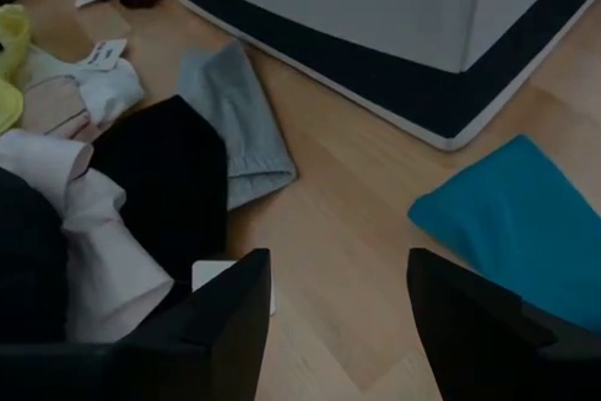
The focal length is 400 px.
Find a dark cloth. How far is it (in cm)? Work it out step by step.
Location: (160, 153)
Edges: (124, 119), (224, 247)
Apparent size = √((224 − 124)² + (247 − 119)²) = 162 px
Physical size ≈ 11.5 cm
Distance from the camera = focal length × physical size / apparent size = 400 × 11.5 / 162 = 28.4 cm
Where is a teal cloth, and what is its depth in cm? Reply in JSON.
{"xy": [509, 215], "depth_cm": 20.9}
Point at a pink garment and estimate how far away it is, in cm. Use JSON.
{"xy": [119, 281], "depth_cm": 23.0}
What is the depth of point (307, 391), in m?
0.22
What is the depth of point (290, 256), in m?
0.26
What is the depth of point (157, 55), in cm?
39.2
